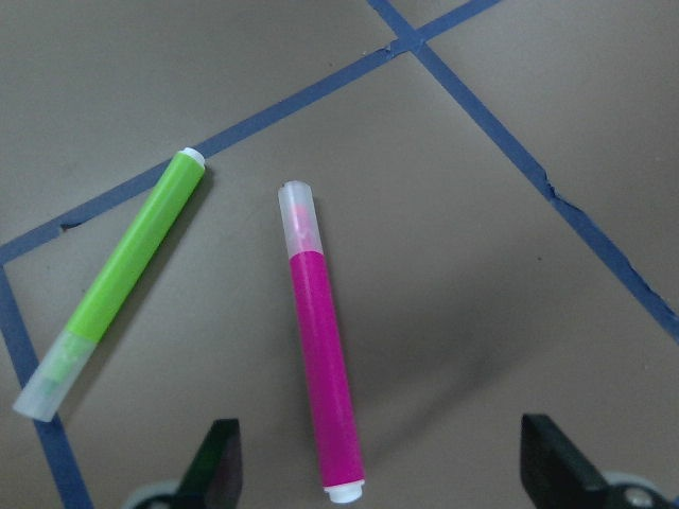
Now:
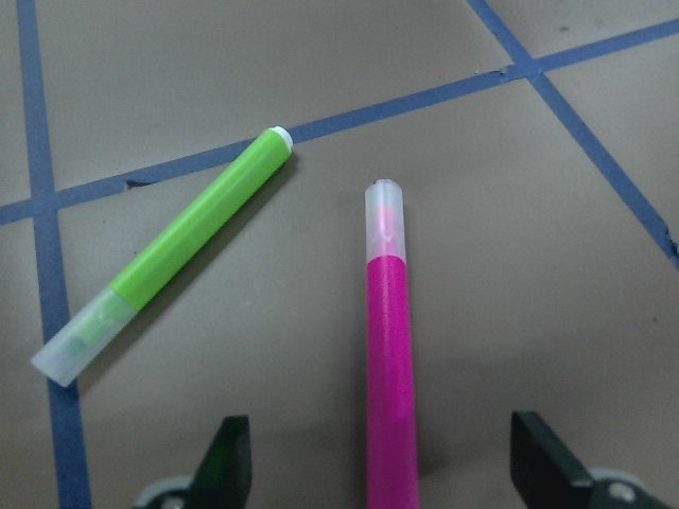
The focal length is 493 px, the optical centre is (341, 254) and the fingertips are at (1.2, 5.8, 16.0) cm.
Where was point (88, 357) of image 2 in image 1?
[63, 393]
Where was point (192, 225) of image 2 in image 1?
[127, 257]
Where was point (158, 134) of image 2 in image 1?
[79, 172]
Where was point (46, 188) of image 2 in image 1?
out of view
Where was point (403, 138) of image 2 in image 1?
[305, 133]
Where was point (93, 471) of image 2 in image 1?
[90, 484]
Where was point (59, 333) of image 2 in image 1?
[32, 378]
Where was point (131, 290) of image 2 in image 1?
[85, 327]
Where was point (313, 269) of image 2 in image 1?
[244, 273]
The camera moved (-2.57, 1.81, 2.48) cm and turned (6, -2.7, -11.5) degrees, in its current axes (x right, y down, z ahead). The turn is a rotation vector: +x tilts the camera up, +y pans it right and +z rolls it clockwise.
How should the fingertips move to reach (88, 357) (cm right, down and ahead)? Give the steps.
Match in image 1: (63, 393)
Lens distortion: small
With the camera's turn undone = (63, 393) rotated by (-6, 2.7, 11.5) degrees = (58, 389)
Parallax in y = 389 − 357 = 32 px
Pixels from centre = 389 − 254 = 135 px
Depth = (focal length × move down − pixels from centre × move ahead) ÷ parallax = (493 × 1.81 − 135 × 2.48) ÷ 32 = (892.33 − 334.8) ÷ 32 = 557.53 ÷ 32 = 17.4 cm
Right of the camera = (x − centre x) × depth ÷ focal length = (88 − 341) × 17.4 ÷ 493 = -8.9 cm
Down from the camera = (y − centre y) × depth ÷ focal length = (357 − 254) × 17.4 ÷ 493 = 3.6 cm
Offset = (right, down, depth) − fingertips = (-8.9, 3.6, 17.4) − (1.2, 5.8, 16.0) = (-10.1, -2.2, 1.4) cm
Between the fingers? no
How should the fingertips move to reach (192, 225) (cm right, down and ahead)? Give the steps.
Match in image 1: (127, 257)
Lens distortion: small
With the camera's turn undone = (127, 257) rotated by (-6, 2.7, 11.5) degrees = (152, 268)
Parallax in y = 268 − 225 = 43 px
Pixels from centre = 268 − 254 = 14 px
Depth = (focal length × move down − pixels from centre × move ahead) ÷ parallax = (493 × 1.81 − 14 × 2.48) ÷ 43 = (892.33 − 34.72) ÷ 43 = 857.61 ÷ 43 = 19.9 cm
Right of the camera = (x − centre x) × depth ÷ focal length = (192 − 341) × 19.9 ÷ 493 = -6.0 cm
Down from the camera = (y − centre y) × depth ÷ focal length = (225 − 254) × 19.9 ÷ 493 = -1.2 cm
Offset = (right, down, depth) − fingertips = (-6.0, -1.2, 19.9) − (1.2, 5.8, 16.0) = (-7.2, -7.0, 3.9) cm
Between the fingers? no
